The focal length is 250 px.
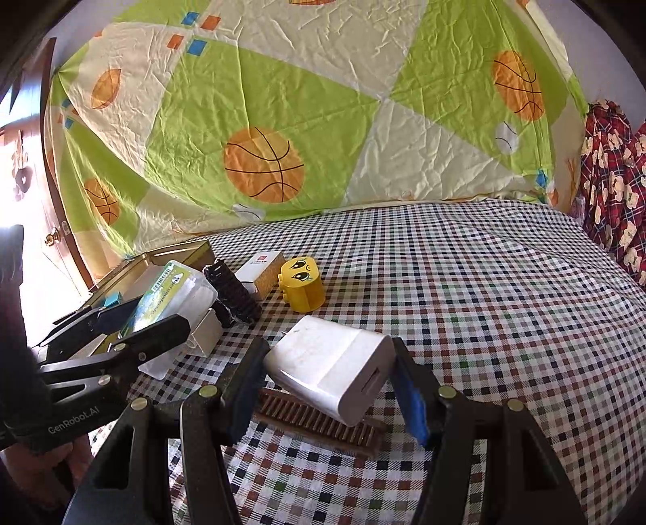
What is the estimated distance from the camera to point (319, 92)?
33.7cm

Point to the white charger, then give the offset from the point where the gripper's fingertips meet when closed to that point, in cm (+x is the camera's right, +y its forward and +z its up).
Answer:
[329, 368], offset (0.0, -4.2, 0.4)

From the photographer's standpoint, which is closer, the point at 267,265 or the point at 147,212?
the point at 267,265

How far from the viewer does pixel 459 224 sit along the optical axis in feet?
1.10

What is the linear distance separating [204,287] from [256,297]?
12.6cm

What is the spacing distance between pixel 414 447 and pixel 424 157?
0.43 m

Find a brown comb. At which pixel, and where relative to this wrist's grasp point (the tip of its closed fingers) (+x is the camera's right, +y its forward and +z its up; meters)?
(319, 424), offset (-0.005, -0.003, -0.048)

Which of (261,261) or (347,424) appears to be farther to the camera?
(261,261)

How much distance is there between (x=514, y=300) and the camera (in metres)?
0.19

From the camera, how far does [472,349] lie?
160 millimetres

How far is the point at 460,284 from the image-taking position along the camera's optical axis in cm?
22.8

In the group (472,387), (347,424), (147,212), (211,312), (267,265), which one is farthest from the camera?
(147,212)

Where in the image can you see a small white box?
(262, 267)

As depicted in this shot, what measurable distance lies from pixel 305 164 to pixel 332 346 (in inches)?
15.42

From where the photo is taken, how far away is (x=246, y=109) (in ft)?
1.17

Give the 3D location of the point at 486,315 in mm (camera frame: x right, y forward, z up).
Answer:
(141, 184, -33)

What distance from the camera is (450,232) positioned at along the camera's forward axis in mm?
327

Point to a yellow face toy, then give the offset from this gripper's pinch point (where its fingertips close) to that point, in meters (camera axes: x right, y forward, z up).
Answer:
(303,285), offset (-0.022, 0.097, 0.030)

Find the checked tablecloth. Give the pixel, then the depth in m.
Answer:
(484,303), 0.196 m

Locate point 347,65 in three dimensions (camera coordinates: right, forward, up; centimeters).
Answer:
(3.7, 30.5, 36.2)

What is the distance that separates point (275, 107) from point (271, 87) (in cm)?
4.1

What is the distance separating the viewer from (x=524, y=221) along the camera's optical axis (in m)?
0.31
